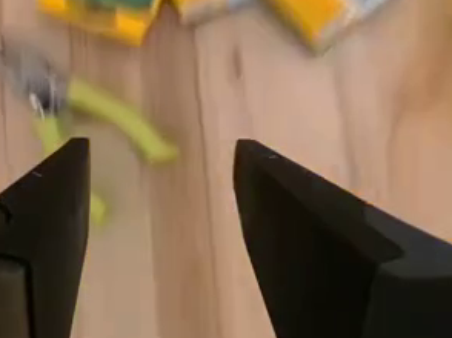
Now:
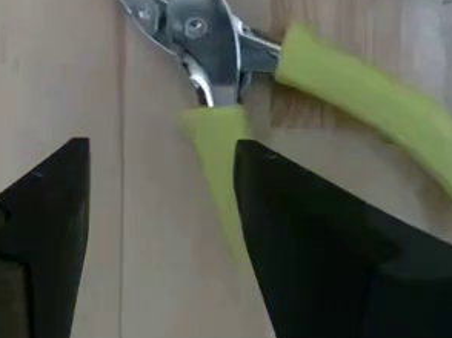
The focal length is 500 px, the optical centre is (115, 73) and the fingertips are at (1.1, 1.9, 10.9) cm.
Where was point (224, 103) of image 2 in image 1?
[49, 117]
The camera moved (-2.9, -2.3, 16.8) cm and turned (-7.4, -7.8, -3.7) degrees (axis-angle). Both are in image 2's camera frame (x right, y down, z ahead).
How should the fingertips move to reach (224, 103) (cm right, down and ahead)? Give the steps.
In image 1: (49, 117)
Lens distortion: small
With the camera's turn undone = (49, 117) rotated by (7.4, 7.8, 3.7) degrees = (117, 50)
Disparity in x = 117 - 224 = -107 px
Pixels from centre = 117 - 115 = 2 px
Depth = (focal length * move right - pixels from centre * move ahead) / disparity = (500 * (-2.9) - 2 * 16.8) / (-107) = (-1450 - 33.6) / (-107) = -1483.6 / (-107) = 13.9 cm
Right of the camera = (x - centre x) * depth / focal length = (224 - 115) * 13.9 / 500 = 3.0 cm
Down from the camera = (y - centre y) * depth / focal length = (103 - 73) * 13.9 / 500 = 0.8 cm
From the fingertips = (right, down, depth) - fingertips = (3.0, 0.8, 13.9) - (1.1, 1.9, 10.9) = (1.9, -1.1, 3.0) cm
Is that point where the fingertips would close? no
